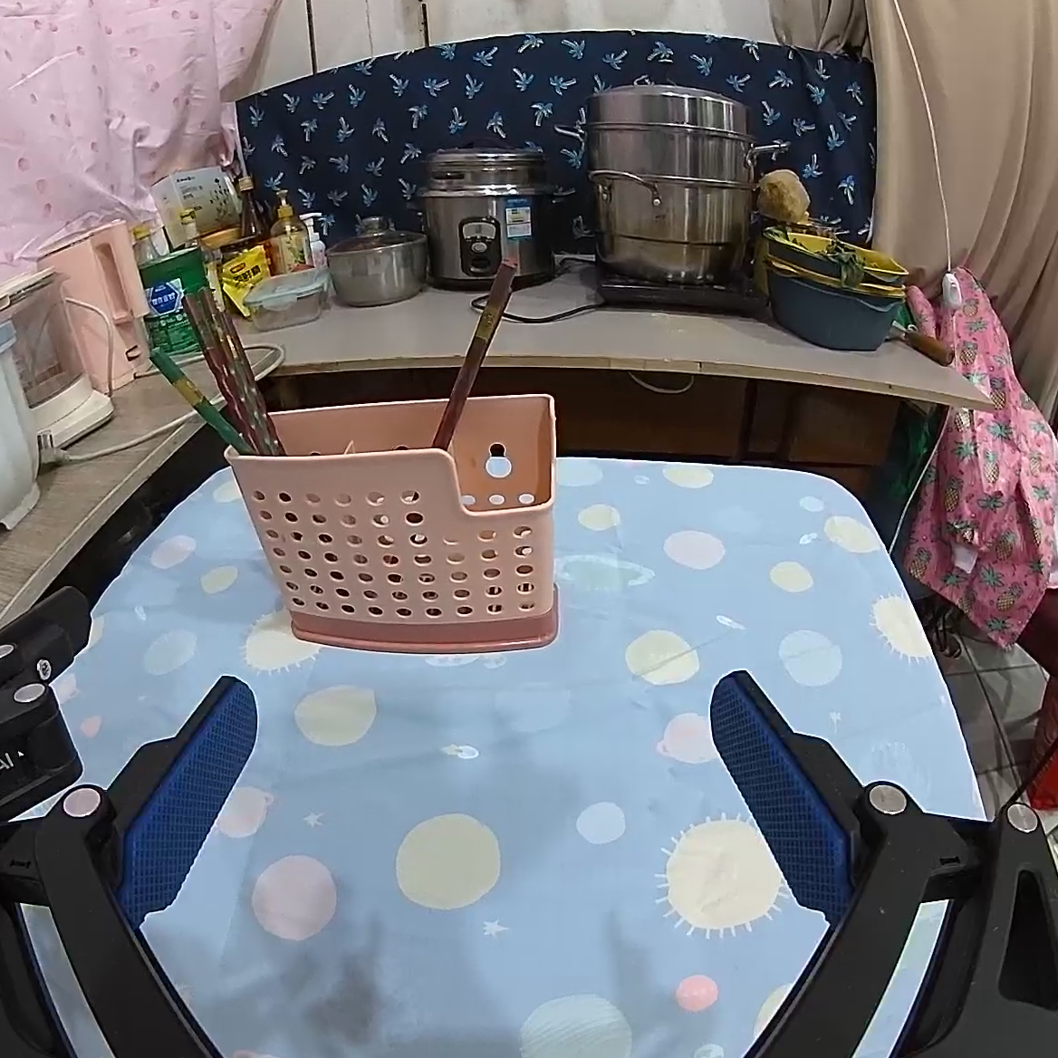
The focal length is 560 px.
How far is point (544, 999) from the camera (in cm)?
18.2
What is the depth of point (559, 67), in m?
0.847
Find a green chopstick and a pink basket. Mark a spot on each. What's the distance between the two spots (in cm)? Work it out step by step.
Green chopstick: at (220, 426), depth ≈ 27.7 cm
Pink basket: at (397, 544), depth ≈ 31.1 cm
Gap across the image ≈ 11.4 cm
Depth gap = 31.1 - 27.7 = 3.4 cm
Distance = √(gap across the image² + depth gap²) = √(11.4² + 3.4²) = 11.9 cm
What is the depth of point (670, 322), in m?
0.763
